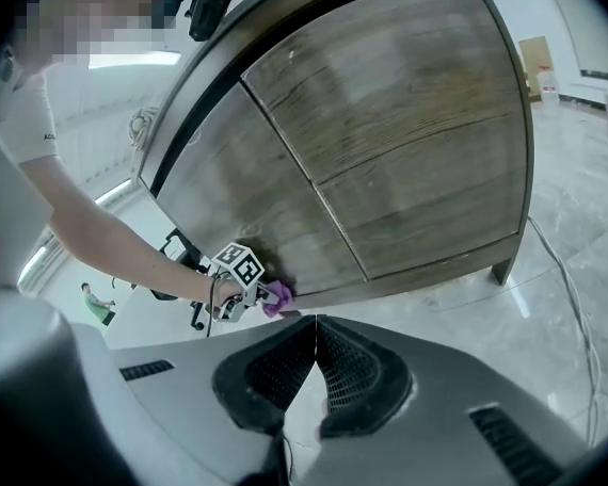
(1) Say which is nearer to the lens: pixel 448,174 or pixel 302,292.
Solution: pixel 448,174
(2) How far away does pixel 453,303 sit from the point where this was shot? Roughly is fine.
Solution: 0.35 m
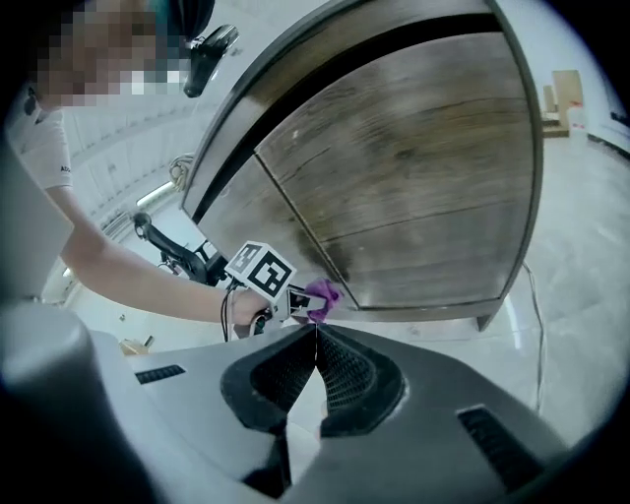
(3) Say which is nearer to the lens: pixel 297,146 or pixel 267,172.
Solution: pixel 297,146
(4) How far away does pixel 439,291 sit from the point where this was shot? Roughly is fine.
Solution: 0.26 m
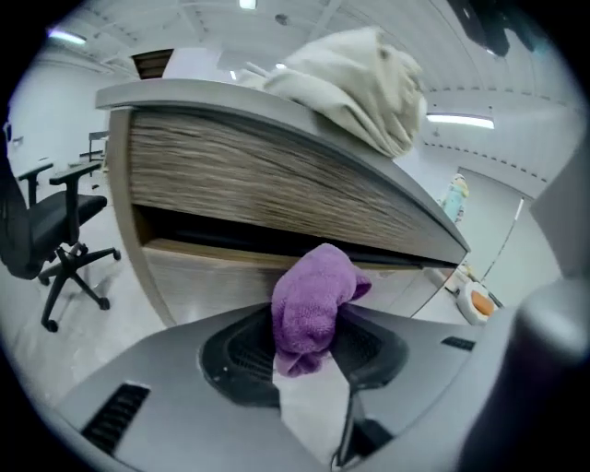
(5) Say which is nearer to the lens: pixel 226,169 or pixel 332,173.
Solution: pixel 226,169
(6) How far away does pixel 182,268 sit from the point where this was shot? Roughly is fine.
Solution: 0.08 m
